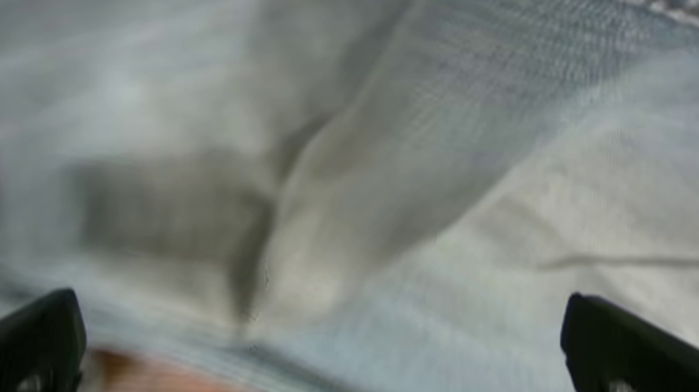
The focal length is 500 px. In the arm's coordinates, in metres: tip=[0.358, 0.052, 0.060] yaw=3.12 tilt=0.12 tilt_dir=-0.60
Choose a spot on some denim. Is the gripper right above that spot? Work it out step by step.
Denim: pixel (332, 104)
Going straight down, the gripper lands at: (356, 159)
Gap right in the picture ~ -0.007 m
Gap up in the picture ~ 0.018 m
Picture right, in the arm's axes = (cos(yaw), sin(yaw)) = (cos(3.12), sin(3.12)) = (-1.000, 0.022)
Picture up, in the arm's axes = (-sin(yaw), cos(yaw)) = (-0.022, -1.000)
Move = gap right * picture right + gap up * picture up = -0.007 * (-1.000, 0.022) + 0.018 * (-0.022, -1.000) = (0.007, -0.018) m
Target = tip + move = (0.358, 0.052) + (0.007, -0.018) = (0.365, 0.034) m
Distance to move = sqrt(0.007**2 + (-0.018)**2) = 0.019 m
Lined up (within 0.02 m)? 0.019 < 0.02, so yes
